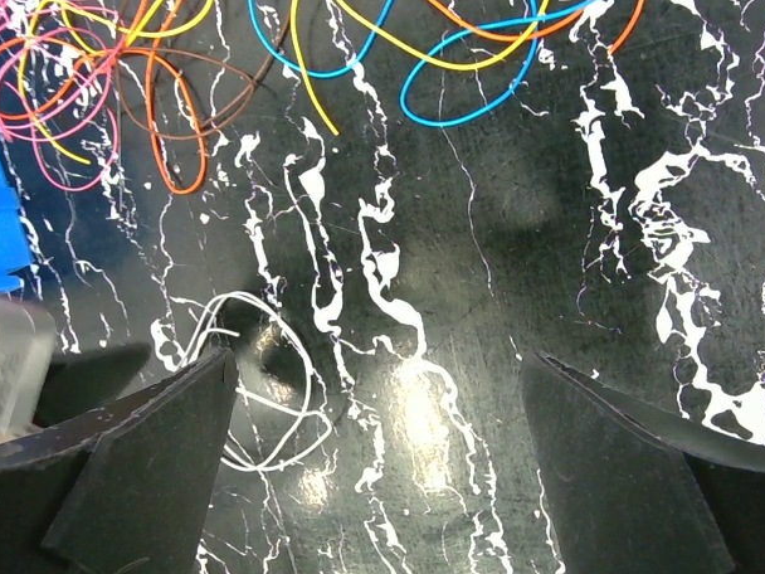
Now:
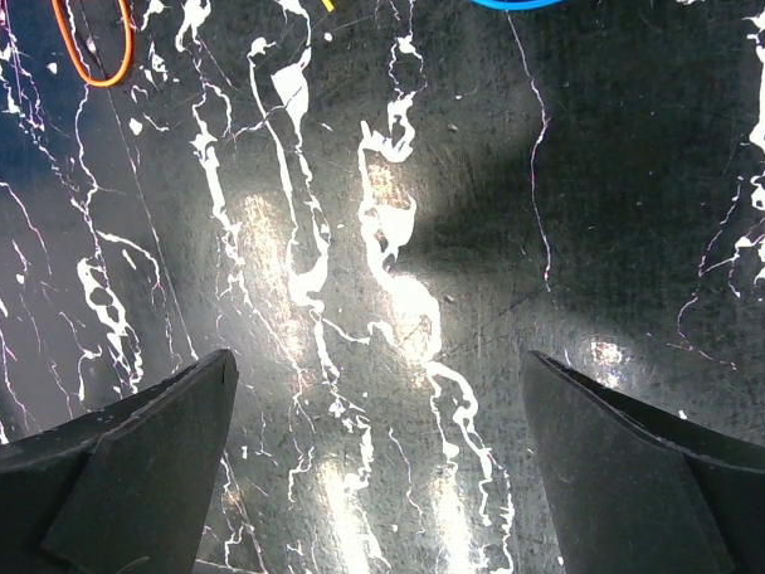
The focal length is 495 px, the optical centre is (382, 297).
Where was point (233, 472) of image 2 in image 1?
[272, 486]
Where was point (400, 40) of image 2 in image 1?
[380, 148]
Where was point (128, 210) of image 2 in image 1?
[195, 278]
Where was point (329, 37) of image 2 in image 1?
[335, 150]
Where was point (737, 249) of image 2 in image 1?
[601, 252]
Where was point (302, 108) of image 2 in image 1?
[320, 195]
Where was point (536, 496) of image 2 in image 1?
[509, 459]
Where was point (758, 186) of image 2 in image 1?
[603, 212]
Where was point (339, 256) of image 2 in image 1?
[349, 291]
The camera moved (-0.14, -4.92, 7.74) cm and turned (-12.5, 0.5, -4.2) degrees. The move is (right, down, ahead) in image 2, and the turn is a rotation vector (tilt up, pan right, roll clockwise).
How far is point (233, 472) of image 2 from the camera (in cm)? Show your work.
Same point in image 1: (272, 486)
Lens distortion: small
With the camera's turn undone = (272, 486) rotated by (12.5, -0.5, 4.2) degrees = (265, 362)
Disparity in y = 362 - 472 = -110 px
Pixels from centre = 362 - 297 = 65 px
Depth = (focal length · move down - pixels from centre · move ahead) / disparity = (495 · (-4.92) - 65 · 7.74) / (-110) = (-2435.4 - 503.1) / (-110) = -2938.5 / (-110) = 26.7 cm
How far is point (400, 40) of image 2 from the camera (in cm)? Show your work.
Same point in image 1: (380, 148)
Lens distortion: small
With the camera's turn undone = (380, 148) rotated by (12.5, -0.5, 4.2) degrees = (391, 20)
Disparity in y = 20 - 40 = -20 px
Pixels from centre = 20 - 297 = -277 px
Depth = (focal length · move down - pixels from centre · move ahead) / disparity = (495 · (-4.92) - (-277) · 7.74) / (-20) = (-2435.4 - (-2143.98)) / (-20) = -291.42 / (-20) = 14.6 cm
